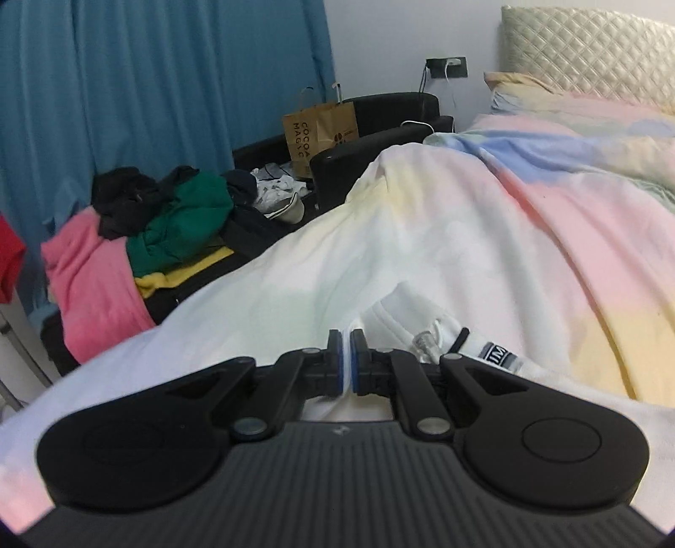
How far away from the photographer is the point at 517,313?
0.609 feet

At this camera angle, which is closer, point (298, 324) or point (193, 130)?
point (298, 324)

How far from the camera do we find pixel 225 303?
22.9 centimetres

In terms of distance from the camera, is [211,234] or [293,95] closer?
[211,234]

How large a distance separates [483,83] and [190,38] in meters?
1.180

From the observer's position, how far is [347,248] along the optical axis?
26.9 cm

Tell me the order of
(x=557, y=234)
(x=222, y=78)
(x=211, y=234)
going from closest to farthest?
(x=557, y=234)
(x=211, y=234)
(x=222, y=78)

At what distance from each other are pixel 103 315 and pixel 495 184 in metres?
0.800

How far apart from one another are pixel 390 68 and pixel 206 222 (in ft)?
3.469

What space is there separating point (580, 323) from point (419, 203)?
0.663 ft

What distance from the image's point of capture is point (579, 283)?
0.185m

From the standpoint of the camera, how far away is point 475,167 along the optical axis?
1.189 feet

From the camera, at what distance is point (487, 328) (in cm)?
18.1

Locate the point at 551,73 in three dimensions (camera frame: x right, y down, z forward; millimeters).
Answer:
(630, -587, 679)

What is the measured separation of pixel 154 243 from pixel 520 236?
31.54 inches

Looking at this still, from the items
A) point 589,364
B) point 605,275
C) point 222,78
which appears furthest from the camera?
point 222,78

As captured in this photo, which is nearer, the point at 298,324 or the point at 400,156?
the point at 298,324

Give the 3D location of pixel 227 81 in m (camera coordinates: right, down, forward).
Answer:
(-0.498, -0.773, 1.095)

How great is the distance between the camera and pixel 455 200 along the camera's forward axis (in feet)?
1.015

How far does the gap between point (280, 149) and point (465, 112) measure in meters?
0.781

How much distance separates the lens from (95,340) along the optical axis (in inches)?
20.57

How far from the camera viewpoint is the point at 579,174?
376 millimetres

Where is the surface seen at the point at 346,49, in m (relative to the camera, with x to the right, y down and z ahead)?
(0.002, -1.054, 1.282)
